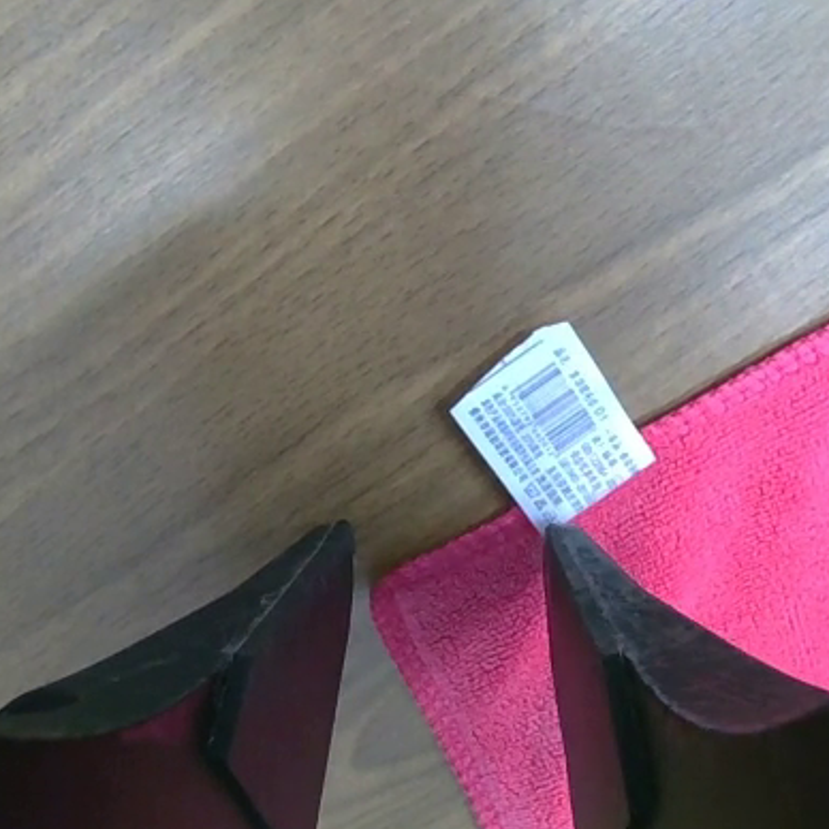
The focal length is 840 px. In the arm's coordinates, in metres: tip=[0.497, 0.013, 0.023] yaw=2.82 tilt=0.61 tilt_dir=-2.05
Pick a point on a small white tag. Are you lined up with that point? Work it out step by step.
Small white tag: at (550, 428)
Where the gripper would land if it went straight down: (443, 526)
Offset right in the image: about 0.019 m
Offset up in the image: about 0.020 m
Image right, in the arm's axes = (cos(yaw), sin(yaw)) = (cos(2.82), sin(2.82)) = (-0.949, 0.316)
Image up, in the arm's axes = (-sin(yaw), cos(yaw)) = (-0.316, -0.949)
Move = offset right * image right + offset up * image up = 0.019 * (-0.949, 0.316) + 0.020 * (-0.316, -0.949) = (-0.024, -0.013) m
Goal = tip + move = (0.497, 0.013) + (-0.024, -0.013) = (0.473, 0.000) m
Length of the move = sqrt((-0.024)^2 + (-0.013)^2) = 0.027 m
Lined up (within 0.02 m)? 0.027 >= 0.02, so no
